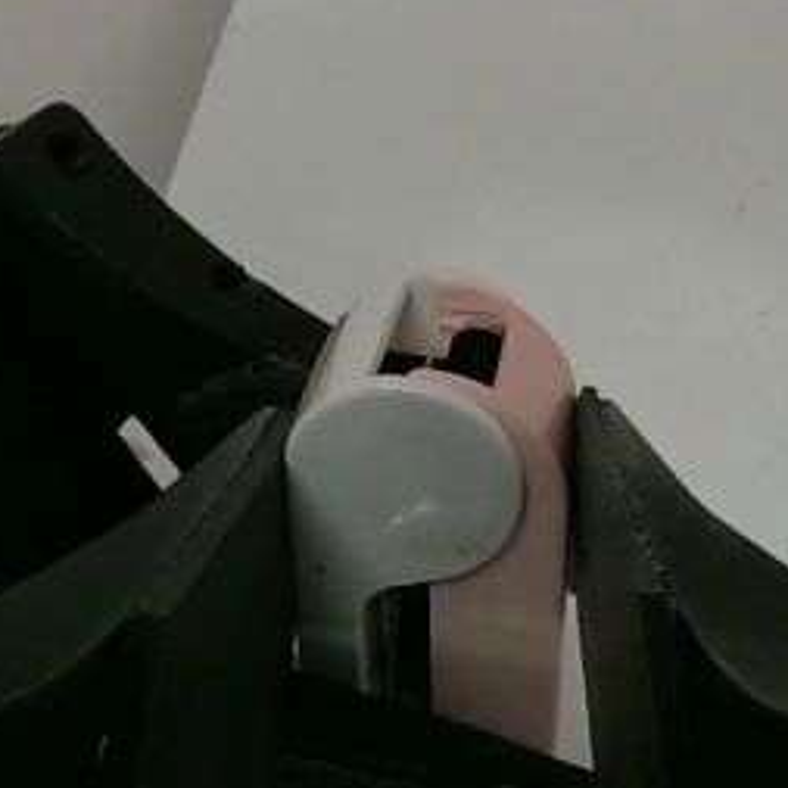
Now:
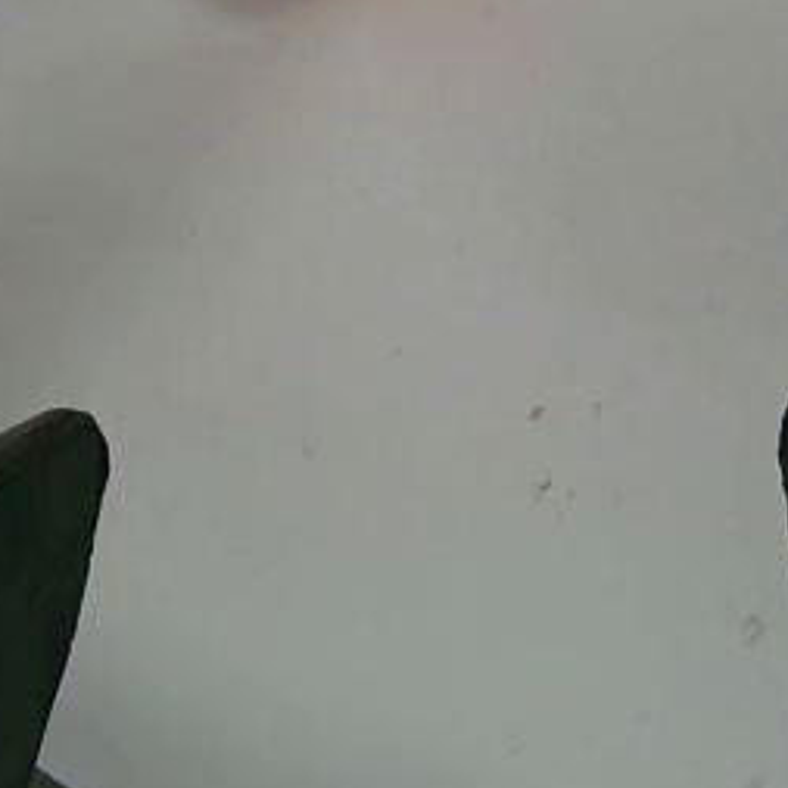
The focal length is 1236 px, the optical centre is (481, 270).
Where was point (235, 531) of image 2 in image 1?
out of view
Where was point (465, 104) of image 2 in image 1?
out of view
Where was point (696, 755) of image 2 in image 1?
out of view
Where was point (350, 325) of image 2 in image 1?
out of view
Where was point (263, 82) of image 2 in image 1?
out of view
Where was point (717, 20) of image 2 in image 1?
out of view
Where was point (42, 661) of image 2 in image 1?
on the gripper
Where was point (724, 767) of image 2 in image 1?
out of view
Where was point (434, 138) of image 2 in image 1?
out of view
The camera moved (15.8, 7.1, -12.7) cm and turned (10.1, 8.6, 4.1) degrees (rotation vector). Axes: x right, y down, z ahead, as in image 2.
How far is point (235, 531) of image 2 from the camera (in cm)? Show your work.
Match in image 1: out of view, so can't triangulate
Depth ≈ 51.0 cm
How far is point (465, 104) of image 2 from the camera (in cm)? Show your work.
Match in image 1: out of view, so can't triangulate
Depth ≈ 50.5 cm
